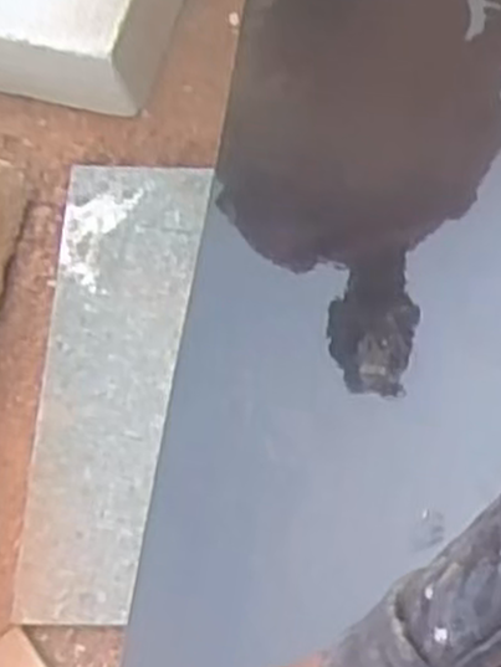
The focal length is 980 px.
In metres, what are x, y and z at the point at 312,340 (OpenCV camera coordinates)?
(0.035, 0.004, 0.549)

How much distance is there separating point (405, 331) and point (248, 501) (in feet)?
0.423

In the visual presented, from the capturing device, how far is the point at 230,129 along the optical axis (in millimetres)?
601

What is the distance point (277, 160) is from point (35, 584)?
286mm

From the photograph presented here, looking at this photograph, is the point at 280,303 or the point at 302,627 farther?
the point at 280,303

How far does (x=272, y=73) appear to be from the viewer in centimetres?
62.5

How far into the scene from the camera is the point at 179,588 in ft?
1.662

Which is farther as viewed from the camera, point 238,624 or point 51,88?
point 51,88

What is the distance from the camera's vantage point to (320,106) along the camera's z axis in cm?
61.8

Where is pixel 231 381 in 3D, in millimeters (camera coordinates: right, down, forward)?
(-9, 27, 539)

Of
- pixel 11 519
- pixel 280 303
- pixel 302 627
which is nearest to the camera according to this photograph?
pixel 302 627

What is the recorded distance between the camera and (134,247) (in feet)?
2.181

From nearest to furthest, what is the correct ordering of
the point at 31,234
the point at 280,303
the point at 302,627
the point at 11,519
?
1. the point at 302,627
2. the point at 280,303
3. the point at 11,519
4. the point at 31,234

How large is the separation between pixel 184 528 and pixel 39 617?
0.127 m

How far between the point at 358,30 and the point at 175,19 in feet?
0.526

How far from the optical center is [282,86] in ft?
2.041

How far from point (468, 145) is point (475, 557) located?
35.3cm

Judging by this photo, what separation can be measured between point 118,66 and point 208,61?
0.091 metres

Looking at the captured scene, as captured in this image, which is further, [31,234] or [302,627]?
[31,234]

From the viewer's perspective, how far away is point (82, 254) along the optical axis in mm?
668

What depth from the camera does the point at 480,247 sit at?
0.561 metres

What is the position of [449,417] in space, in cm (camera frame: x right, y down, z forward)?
(10.9, 4.6, 52.6)

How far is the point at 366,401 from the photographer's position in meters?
0.535
